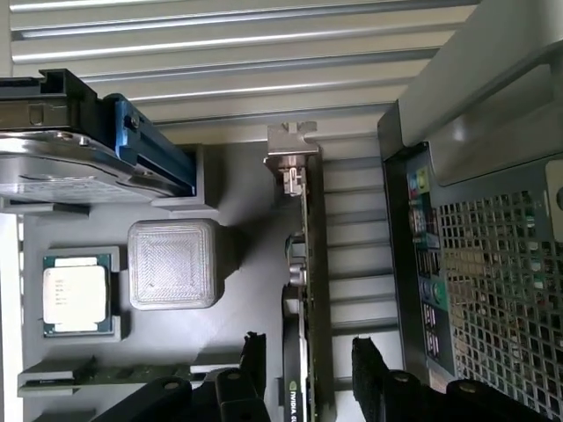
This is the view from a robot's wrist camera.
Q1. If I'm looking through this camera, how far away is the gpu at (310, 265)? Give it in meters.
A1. The gpu at (310, 265) sits about 0.174 m away.

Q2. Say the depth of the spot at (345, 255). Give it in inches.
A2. 10.0 in.

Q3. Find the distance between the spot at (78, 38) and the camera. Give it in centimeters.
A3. The depth is 26.4 cm.

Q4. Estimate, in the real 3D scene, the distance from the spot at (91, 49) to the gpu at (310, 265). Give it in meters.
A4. Approximately 0.238 m.

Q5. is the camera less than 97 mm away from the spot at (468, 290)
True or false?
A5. False.

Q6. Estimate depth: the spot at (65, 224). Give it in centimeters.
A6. Roughly 24.8 cm from the viewpoint.

